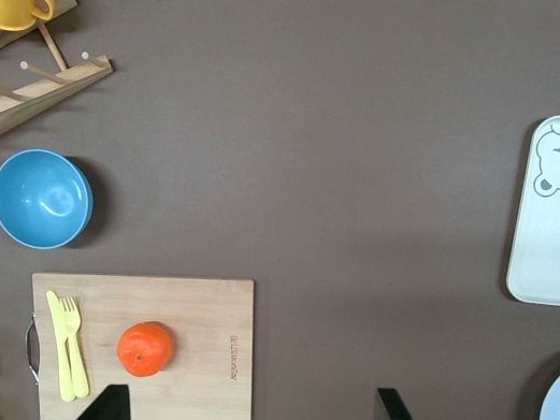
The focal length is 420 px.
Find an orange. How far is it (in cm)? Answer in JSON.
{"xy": [145, 346], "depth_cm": 56.8}
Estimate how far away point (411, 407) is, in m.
0.64
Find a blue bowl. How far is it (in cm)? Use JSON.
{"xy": [41, 190], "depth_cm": 59.4}
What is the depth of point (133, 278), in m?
0.61
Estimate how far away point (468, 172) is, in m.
0.59
